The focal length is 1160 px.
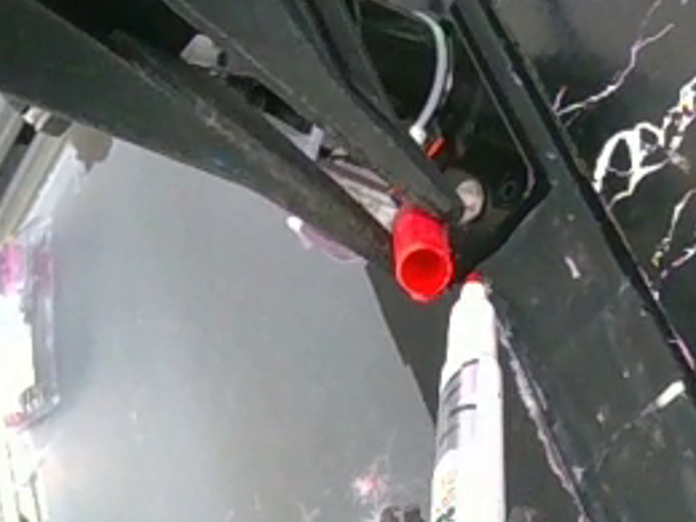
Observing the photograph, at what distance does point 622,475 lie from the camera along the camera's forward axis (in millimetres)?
424

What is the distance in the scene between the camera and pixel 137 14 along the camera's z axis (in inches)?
9.87

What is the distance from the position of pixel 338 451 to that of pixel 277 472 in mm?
57

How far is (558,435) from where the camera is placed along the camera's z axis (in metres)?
0.454

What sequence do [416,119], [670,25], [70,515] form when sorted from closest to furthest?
[670,25], [416,119], [70,515]

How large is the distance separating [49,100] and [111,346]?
23.83 inches

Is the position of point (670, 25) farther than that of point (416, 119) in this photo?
No

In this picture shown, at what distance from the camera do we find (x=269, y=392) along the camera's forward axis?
0.640m

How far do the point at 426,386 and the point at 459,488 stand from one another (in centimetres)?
37.8

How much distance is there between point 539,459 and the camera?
45.9 cm

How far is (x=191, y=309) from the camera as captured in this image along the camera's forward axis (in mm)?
732

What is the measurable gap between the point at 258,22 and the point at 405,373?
1.077 feet

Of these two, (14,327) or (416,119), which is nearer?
(416,119)

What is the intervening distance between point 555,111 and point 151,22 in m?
0.272

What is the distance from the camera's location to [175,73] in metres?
0.236

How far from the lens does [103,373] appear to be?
819 millimetres

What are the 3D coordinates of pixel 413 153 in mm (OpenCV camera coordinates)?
(15, -22, 250)

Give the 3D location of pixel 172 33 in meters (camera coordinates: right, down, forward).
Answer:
(-0.035, -0.047, 0.258)

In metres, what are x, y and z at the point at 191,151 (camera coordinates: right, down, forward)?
(-0.030, -0.021, 0.239)

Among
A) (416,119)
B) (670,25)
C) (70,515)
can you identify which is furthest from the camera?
(70,515)

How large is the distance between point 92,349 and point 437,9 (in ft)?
1.297

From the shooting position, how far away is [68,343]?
87.9 cm
